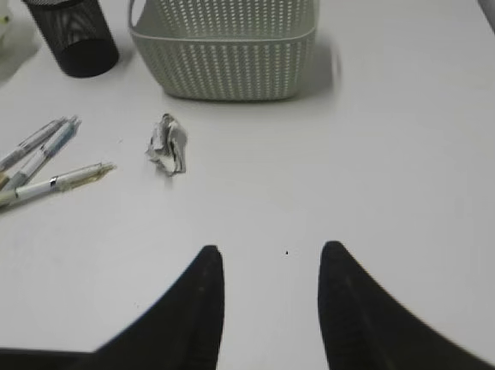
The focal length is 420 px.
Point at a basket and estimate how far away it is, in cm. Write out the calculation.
Position in the image: (229, 50)
Edges: (139, 50), (313, 50)
Apparent size = 313 - 139 = 174 px
Physical size ≈ 18.5 cm
Depth = focal length × physical size / apparent size = 420 × 18.5 / 174 = 44.7 cm
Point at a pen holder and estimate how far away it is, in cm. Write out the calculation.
Position in the image: (73, 26)
Edges: (48, 44), (103, 14)
Apparent size = √((103 - 48)² + (44 - 14)²) = 63 px
Physical size ≈ 7.4 cm
Depth = focal length × physical size / apparent size = 420 × 7.4 / 63 = 49.3 cm
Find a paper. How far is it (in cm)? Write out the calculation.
Position in the image: (168, 141)
Edges: (165, 173), (168, 113)
Apparent size = √((168 - 165)² + (173 - 113)²) = 60 px
Physical size ≈ 6.3 cm
Depth = focal length × physical size / apparent size = 420 × 6.3 / 60 = 44.1 cm
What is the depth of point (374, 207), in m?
0.401
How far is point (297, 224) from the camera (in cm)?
39.1
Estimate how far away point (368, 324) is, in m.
0.079
